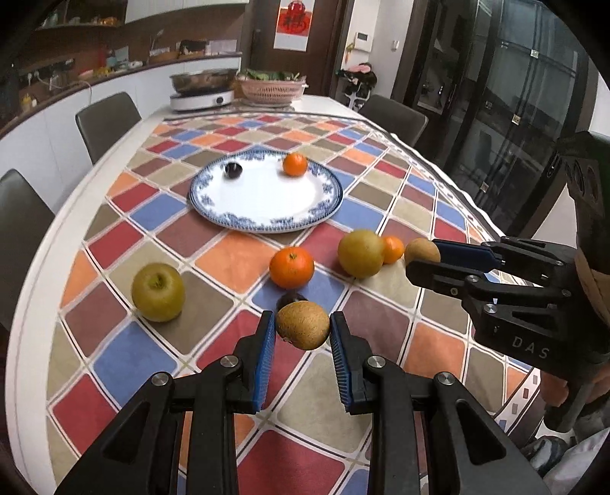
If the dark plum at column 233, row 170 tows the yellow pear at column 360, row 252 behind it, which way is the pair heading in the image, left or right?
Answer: left
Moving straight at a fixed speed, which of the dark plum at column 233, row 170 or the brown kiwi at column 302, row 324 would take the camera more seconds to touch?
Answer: the dark plum
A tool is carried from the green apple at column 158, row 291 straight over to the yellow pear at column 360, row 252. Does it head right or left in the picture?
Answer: right
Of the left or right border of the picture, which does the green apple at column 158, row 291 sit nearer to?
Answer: left
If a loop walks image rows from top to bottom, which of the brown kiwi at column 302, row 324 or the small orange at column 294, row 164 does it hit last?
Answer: the brown kiwi
